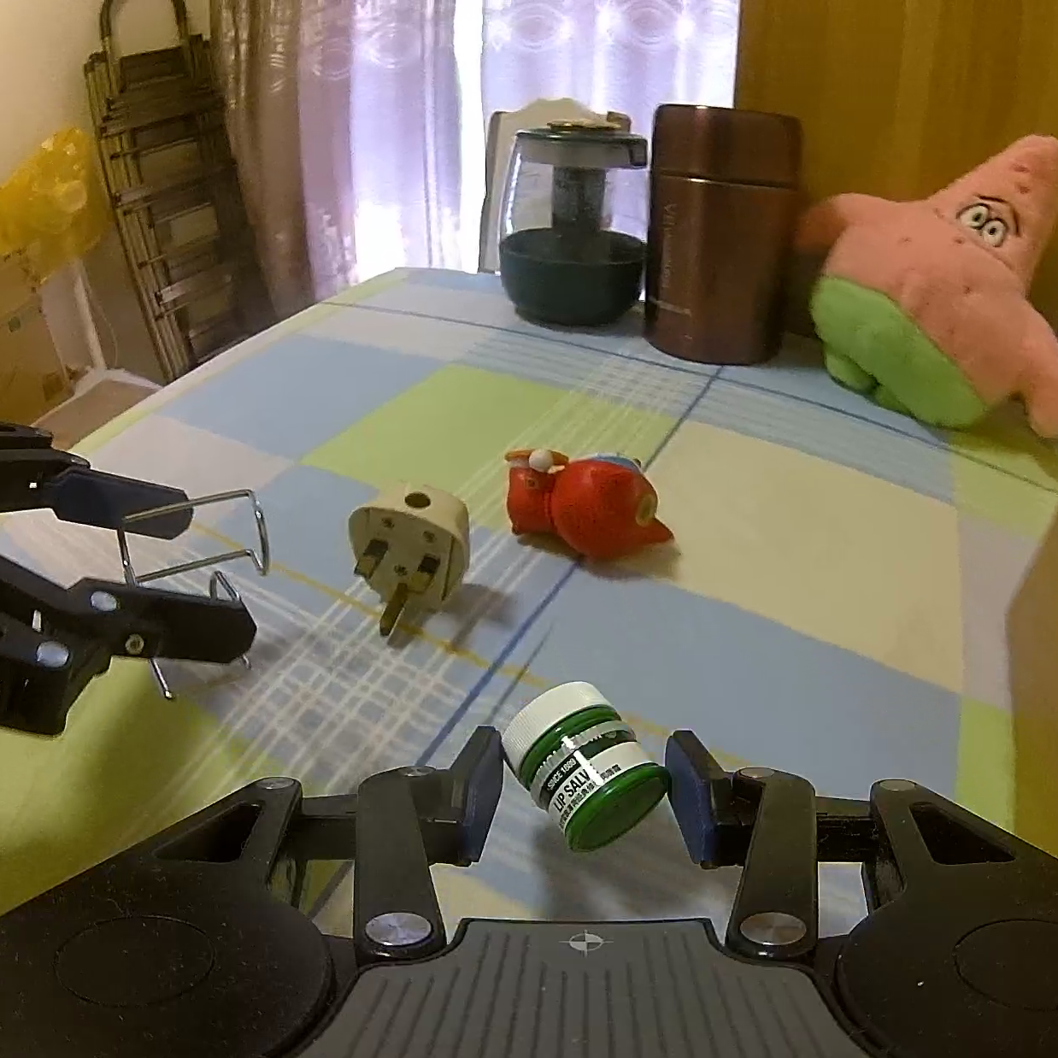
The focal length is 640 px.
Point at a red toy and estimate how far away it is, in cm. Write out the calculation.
Pixel: (597, 503)
Edges: (506, 498), (655, 511)
Size in the image = √((655 − 506)² + (511 − 498)²) = 150 px
Real size ≈ 6.4 cm
Distance = focal length × real size ÷ size in the image = 640 × 6.4 ÷ 150 = 27.3 cm
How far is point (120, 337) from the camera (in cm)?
146.3
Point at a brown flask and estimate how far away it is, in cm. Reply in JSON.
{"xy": [725, 167], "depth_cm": 35.3}
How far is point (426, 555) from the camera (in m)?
0.234
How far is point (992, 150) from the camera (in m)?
0.321
